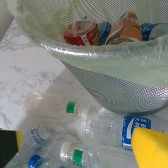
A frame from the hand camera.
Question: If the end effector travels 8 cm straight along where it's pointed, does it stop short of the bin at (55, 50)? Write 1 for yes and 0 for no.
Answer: 0

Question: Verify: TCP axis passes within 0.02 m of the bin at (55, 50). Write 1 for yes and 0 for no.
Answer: 0

